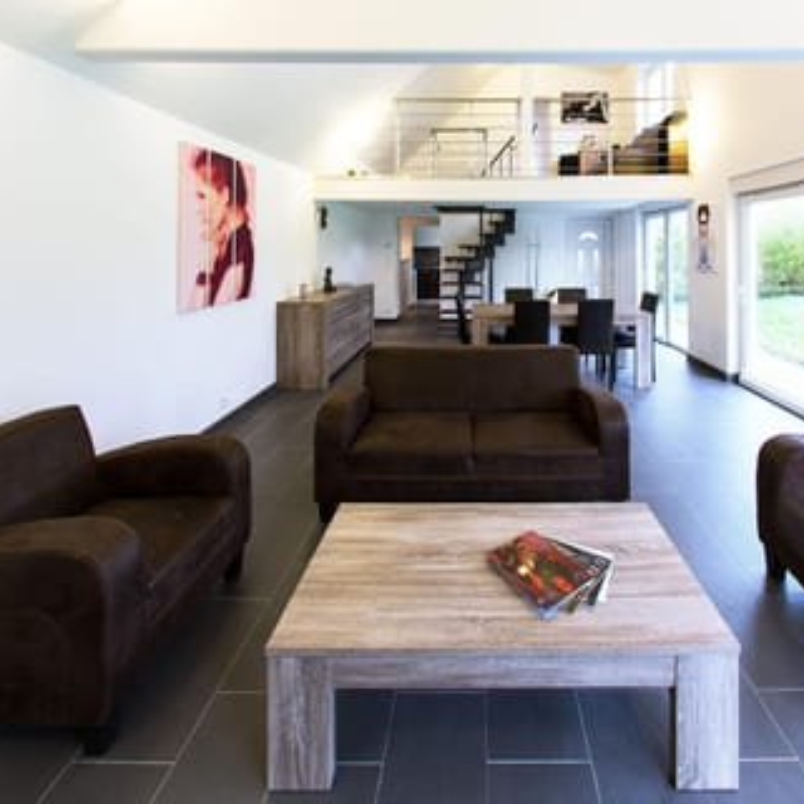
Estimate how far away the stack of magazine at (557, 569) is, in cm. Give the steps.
Edge pixels: (487, 556), (607, 592)
Real size: about 37.4 cm
Apparent size = sqrt((607 - 487)^2 + (592 - 556)^2) = 125 px
Focal length: about 790 px
Distance from the camera = focal length * real size / apparent size = 790 * 37.4 / 125 = 236.4 cm
